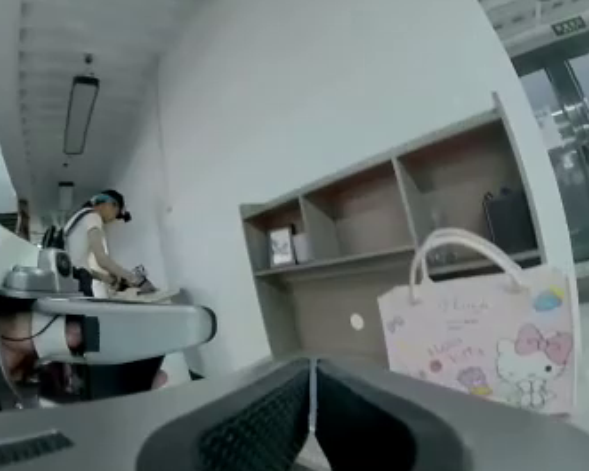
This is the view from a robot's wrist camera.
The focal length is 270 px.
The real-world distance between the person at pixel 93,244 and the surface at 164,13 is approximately 1.63 meters.
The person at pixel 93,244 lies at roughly 1.45 meters from the camera.
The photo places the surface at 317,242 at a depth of 0.80 meters.
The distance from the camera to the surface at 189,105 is 1.51 meters.
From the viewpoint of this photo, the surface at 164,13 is 1.48 meters away.
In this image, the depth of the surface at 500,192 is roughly 0.52 meters.
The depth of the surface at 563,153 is 1.93 meters.
